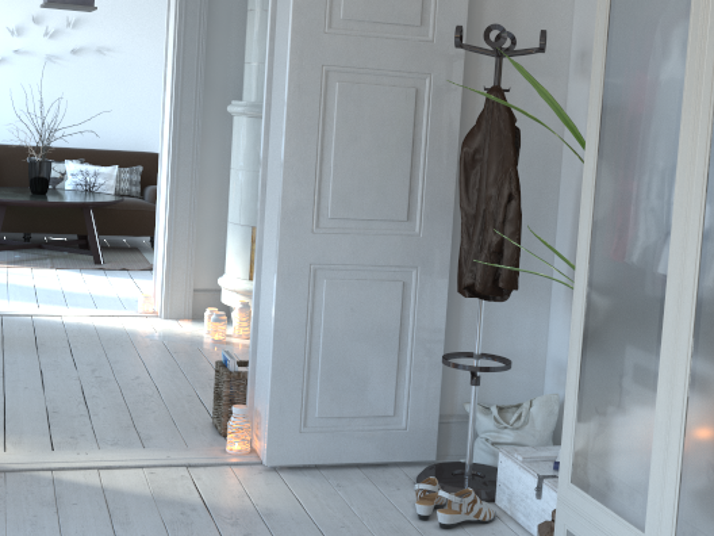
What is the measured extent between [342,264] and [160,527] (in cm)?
116

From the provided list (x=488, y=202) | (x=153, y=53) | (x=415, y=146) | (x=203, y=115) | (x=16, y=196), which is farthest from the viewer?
(x=153, y=53)

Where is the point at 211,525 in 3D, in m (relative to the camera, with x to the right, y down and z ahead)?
(-0.46, 0.81, 3.84)

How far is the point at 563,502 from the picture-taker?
3000mm

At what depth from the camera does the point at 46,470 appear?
4.30m

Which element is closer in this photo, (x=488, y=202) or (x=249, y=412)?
(x=488, y=202)

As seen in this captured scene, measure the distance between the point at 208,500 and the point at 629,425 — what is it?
1903mm

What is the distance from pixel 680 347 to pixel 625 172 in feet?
9.34

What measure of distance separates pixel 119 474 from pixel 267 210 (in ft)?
3.61

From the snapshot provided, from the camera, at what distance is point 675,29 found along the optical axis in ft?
16.6

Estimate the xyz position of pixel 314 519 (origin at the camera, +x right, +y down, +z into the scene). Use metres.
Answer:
(-0.14, 0.82, 3.96)

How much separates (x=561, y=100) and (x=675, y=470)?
240cm

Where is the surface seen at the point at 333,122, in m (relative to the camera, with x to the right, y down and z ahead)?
(-0.08, -0.53, 4.32)

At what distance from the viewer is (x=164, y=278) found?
24.0 ft

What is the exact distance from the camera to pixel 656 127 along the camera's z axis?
5.06m

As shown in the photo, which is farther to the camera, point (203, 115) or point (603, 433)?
point (203, 115)

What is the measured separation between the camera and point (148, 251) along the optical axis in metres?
10.5

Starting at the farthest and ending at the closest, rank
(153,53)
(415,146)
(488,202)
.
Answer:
(153,53) → (415,146) → (488,202)

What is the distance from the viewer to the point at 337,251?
4390 millimetres

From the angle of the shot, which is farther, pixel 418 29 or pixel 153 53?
pixel 153 53

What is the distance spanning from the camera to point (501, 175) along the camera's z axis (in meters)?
4.10

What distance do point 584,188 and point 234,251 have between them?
433cm

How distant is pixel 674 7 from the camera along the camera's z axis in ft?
17.0
